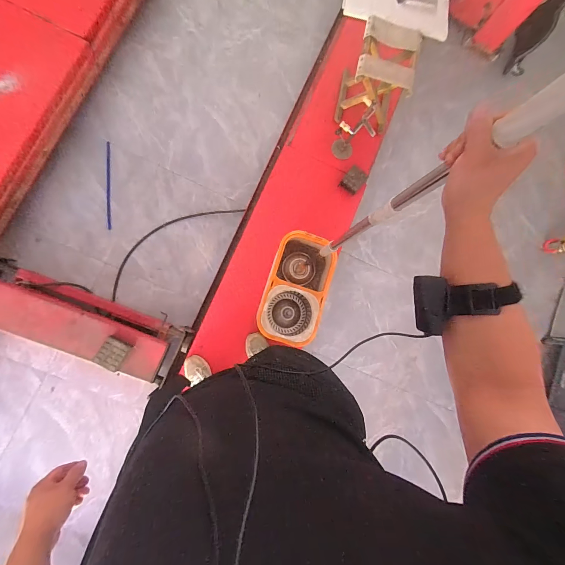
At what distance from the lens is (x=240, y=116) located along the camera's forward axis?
4.914 ft

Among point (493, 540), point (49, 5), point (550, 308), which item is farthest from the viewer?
point (550, 308)

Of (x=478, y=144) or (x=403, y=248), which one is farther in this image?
(x=403, y=248)

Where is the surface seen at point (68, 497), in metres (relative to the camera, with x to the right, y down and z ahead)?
(-0.327, 0.329, 0.437)

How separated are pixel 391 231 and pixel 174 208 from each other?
3.825 ft

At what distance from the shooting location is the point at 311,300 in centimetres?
111.6

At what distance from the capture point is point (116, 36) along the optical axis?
1.415 metres

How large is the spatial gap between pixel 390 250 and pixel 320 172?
0.597 metres

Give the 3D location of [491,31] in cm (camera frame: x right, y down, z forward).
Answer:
(122.7, -147.0, 167.1)

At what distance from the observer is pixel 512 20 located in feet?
5.267

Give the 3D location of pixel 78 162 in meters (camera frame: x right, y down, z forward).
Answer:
(-0.972, -0.570, 1.357)

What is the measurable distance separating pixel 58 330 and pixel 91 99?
3.671 feet

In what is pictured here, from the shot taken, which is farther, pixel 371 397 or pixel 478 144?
pixel 371 397

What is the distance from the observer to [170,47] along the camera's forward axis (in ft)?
4.972

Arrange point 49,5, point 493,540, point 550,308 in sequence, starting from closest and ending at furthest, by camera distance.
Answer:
1. point 493,540
2. point 49,5
3. point 550,308

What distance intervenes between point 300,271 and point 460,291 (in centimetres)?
92.3

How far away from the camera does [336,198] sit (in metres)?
1.424

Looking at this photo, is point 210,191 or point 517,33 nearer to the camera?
point 210,191

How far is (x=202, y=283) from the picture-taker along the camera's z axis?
144.0 centimetres

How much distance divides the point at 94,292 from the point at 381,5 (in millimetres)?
2054

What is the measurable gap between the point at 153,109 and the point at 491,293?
5.577 feet

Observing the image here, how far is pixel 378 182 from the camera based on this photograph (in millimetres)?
1664

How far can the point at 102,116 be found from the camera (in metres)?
1.394
